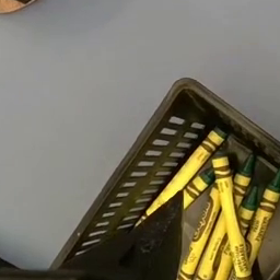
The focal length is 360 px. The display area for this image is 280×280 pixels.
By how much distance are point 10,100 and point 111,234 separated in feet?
0.429

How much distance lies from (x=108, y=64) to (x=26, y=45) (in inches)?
2.65

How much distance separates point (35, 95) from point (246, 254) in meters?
0.177

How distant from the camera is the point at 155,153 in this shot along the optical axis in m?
0.182

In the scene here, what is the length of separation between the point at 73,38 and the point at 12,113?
2.84 inches

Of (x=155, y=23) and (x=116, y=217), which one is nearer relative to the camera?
(x=116, y=217)

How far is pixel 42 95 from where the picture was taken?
10.23 inches

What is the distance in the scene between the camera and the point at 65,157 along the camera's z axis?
254 millimetres

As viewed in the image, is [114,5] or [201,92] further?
[114,5]

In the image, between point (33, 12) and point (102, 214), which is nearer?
point (102, 214)

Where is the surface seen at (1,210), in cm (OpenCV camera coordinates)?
(-10.1, 5.3, 28.0)

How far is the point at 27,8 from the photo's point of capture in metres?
0.262

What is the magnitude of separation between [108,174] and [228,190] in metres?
0.087

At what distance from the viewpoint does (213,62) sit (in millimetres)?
207

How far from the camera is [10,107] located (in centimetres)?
27.2

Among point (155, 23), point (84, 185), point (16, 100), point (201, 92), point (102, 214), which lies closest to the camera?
point (201, 92)

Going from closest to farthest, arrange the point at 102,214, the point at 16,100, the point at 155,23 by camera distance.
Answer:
1. the point at 102,214
2. the point at 155,23
3. the point at 16,100

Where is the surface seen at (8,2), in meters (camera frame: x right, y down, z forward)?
(-0.086, -0.091, 0.249)

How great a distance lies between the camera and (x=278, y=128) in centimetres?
19.2

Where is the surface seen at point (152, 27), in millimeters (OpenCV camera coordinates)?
(9, -70, 222)

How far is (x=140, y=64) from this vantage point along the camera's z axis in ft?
0.744

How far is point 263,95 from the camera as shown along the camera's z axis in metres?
0.195

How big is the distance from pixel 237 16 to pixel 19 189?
7.61 inches
